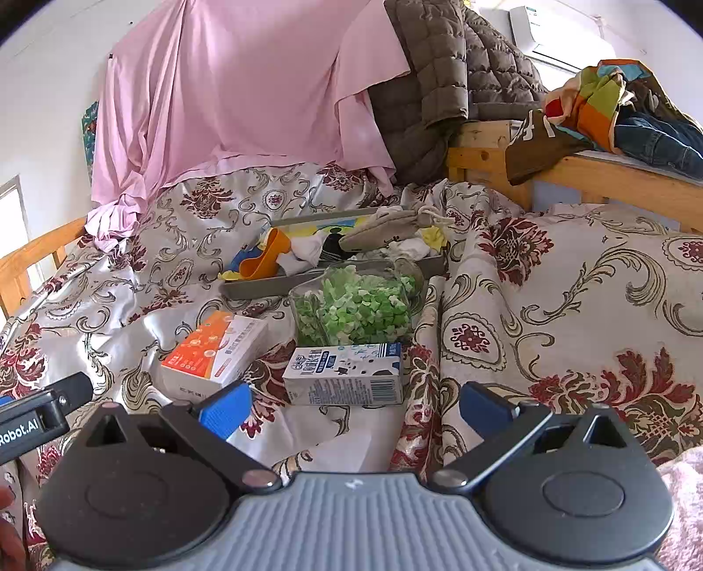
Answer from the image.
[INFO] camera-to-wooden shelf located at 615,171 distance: 34.3 cm
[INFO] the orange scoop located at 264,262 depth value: 50.0 cm
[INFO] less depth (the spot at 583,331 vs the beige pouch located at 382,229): the spot at 583,331
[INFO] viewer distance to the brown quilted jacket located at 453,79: 64.4 cm
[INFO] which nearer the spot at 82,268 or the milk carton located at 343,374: the milk carton located at 343,374
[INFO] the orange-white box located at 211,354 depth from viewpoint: 32.2 cm
